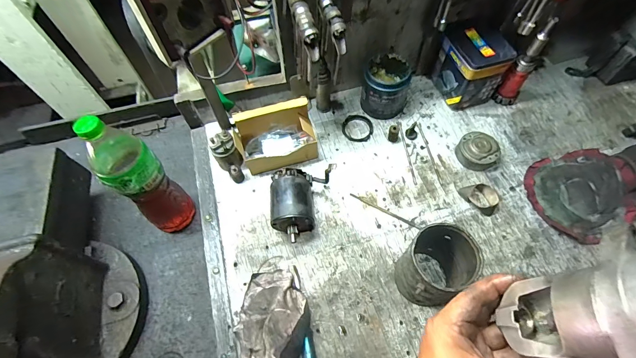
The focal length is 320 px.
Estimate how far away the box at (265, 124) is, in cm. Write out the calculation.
Opposite edges: (236, 146), (313, 127)
True size parallel to the image plane ≈ 14.6 cm
Apparent size = √((313 − 236)² + (146 − 127)²) = 79 px
Depth = focal length × true size ÷ apparent size = 320 × 14.6 ÷ 79 = 59.1 cm
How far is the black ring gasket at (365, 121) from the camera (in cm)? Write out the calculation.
Opposite edges: (341, 128), (373, 128)
True size parallel to the image plane ≈ 6.7 cm
Apparent size = 373 − 341 = 32 px
Depth = focal length × true size ÷ apparent size = 320 × 6.7 ÷ 32 = 67.0 cm
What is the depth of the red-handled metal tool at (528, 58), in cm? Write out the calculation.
Opposite edges: (553, 16), (501, 104)
True size parallel to the image plane ≈ 19.5 cm
Apparent size = √((553 − 501)² + (104 − 16)²) = 102 px
Depth = focal length × true size ÷ apparent size = 320 × 19.5 ÷ 102 = 61.2 cm
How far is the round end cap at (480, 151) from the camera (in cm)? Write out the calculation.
Opposite edges: (454, 152), (501, 152)
True size parallel to the image plane ≈ 8.8 cm
Apparent size = 501 − 454 = 47 px
Depth = focal length × true size ÷ apparent size = 320 × 8.8 ÷ 47 = 59.9 cm
